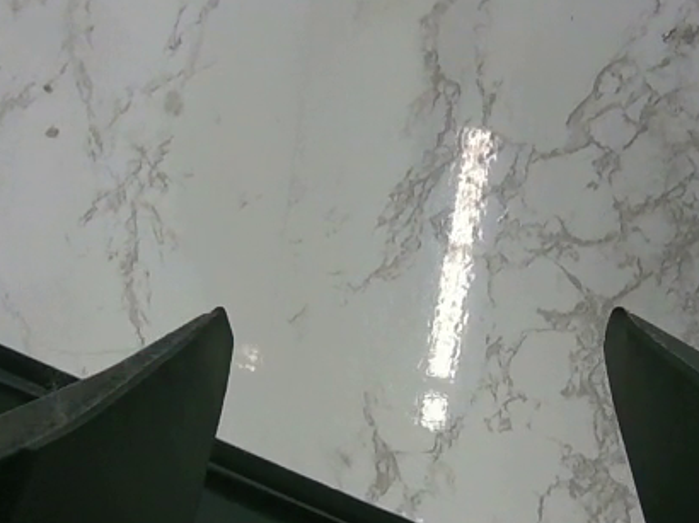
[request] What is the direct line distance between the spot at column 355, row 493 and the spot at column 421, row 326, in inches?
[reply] 3.6 in.
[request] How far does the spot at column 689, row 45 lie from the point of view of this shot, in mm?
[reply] 227 mm.
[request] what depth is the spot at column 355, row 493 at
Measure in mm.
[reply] 324 mm.
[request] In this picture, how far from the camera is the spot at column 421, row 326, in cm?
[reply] 29.6 cm.
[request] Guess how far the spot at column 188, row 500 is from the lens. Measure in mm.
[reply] 129 mm.
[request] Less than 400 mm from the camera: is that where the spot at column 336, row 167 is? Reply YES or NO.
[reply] YES.
